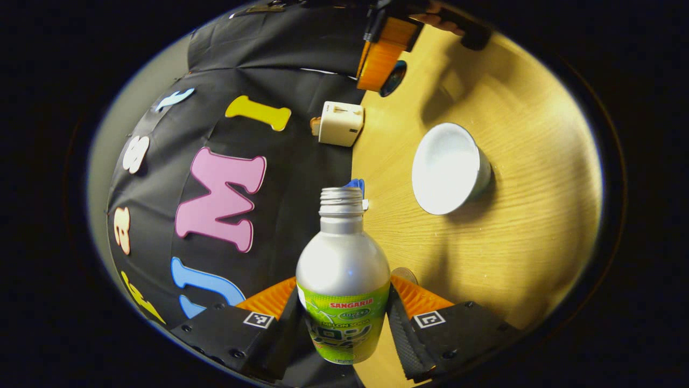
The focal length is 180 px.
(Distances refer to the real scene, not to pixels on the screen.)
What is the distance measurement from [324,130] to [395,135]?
0.376 metres

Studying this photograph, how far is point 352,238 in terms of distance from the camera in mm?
97

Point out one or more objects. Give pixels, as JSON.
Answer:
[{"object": "open teacup", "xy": [449, 167]}, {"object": "tipped water bottle", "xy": [343, 285]}]

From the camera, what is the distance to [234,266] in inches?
17.43

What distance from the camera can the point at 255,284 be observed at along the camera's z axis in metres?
0.449

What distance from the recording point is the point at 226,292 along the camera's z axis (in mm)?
391

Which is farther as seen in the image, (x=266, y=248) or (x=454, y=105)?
(x=266, y=248)

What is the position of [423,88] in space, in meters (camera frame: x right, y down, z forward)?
(0.133, -0.206, 0.210)

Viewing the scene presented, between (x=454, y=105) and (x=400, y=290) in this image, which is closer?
(x=400, y=290)

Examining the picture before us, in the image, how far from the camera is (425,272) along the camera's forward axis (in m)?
0.171

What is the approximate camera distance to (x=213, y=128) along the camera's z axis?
536mm

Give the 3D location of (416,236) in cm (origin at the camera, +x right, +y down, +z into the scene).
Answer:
(9.6, 5.9, 20.9)

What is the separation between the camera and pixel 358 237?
9.8 cm

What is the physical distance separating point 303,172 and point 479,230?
0.609 metres

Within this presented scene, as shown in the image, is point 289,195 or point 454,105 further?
point 289,195

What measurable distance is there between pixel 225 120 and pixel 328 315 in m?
0.838

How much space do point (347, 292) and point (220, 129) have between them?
31.90 inches

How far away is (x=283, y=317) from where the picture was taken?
6.9cm
